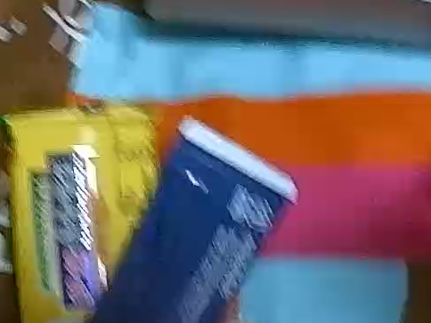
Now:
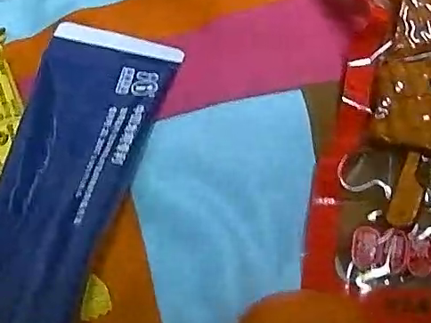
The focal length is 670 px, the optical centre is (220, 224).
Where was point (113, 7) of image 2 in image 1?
[254, 109]
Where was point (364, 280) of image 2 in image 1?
out of view
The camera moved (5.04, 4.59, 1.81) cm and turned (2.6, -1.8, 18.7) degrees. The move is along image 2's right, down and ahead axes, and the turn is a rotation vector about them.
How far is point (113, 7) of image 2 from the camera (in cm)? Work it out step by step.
In image 1: (254, 109)
Lens distortion: too large to triangulate
Estimated depth ~ 25.0 cm
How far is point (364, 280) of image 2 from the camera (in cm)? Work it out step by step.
In image 1: out of view, so can't triangulate
Estimated depth ~ 19.3 cm
